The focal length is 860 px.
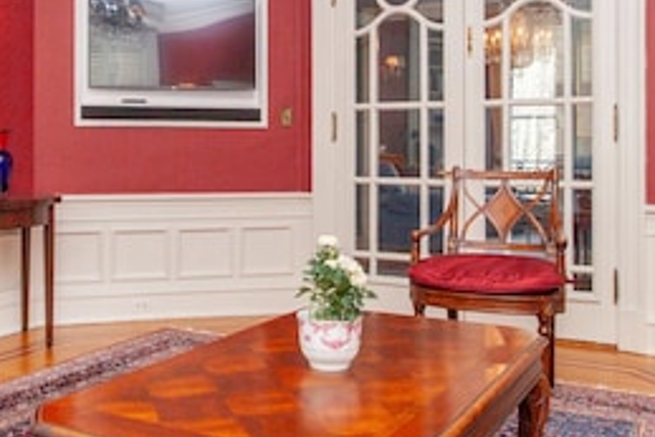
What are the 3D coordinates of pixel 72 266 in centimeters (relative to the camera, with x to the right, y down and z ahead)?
(-142, 26, 468)

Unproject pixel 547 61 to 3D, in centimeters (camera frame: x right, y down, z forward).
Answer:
(113, -81, 446)

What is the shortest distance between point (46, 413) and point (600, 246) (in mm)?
3350

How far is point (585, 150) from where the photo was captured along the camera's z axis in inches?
174

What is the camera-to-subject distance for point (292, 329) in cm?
250

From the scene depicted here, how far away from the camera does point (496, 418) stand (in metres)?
1.95

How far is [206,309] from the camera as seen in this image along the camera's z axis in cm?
495

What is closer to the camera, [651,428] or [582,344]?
[651,428]

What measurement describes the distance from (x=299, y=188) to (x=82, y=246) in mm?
1315

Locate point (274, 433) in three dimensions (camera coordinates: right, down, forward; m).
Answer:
(-0.10, 0.40, 1.62)

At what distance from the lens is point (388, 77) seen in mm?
4884

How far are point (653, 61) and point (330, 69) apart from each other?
5.78 ft

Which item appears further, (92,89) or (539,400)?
(92,89)

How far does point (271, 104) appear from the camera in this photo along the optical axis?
5049 mm

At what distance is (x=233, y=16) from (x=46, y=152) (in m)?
1.33

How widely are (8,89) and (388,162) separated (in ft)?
6.97

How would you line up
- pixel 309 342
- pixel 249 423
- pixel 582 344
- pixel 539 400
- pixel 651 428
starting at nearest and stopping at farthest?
pixel 249 423
pixel 309 342
pixel 539 400
pixel 651 428
pixel 582 344

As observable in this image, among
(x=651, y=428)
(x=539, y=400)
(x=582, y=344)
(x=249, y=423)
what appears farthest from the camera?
(x=582, y=344)

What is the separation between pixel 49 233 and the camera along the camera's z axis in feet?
14.0

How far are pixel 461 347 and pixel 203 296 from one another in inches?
113

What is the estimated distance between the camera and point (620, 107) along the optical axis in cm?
429

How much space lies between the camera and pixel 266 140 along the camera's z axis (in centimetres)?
506

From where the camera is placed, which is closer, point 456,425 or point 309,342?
point 456,425
